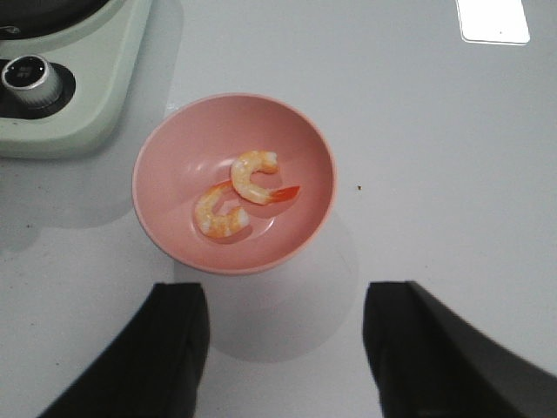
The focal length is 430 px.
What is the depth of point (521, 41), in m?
0.41
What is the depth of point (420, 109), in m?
0.38
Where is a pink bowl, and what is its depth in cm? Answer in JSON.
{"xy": [188, 154], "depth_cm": 31.6}
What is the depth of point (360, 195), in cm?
34.3
